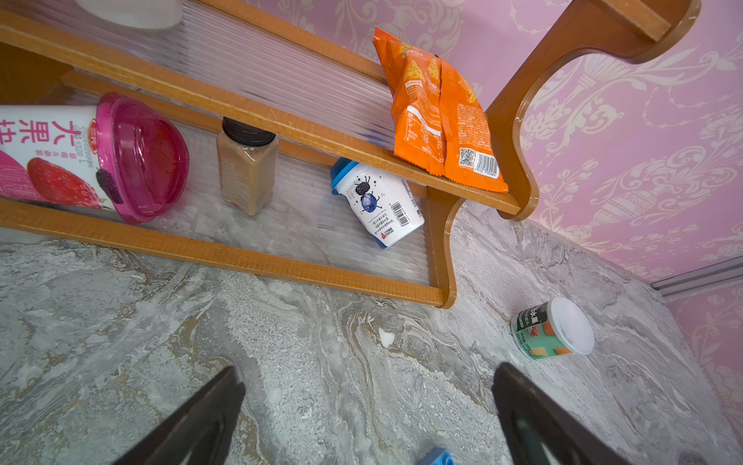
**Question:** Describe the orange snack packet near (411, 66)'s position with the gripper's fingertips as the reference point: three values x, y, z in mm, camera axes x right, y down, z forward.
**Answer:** 36, -177, 122

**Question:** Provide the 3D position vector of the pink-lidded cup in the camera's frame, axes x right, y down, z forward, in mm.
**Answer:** -194, -50, 190

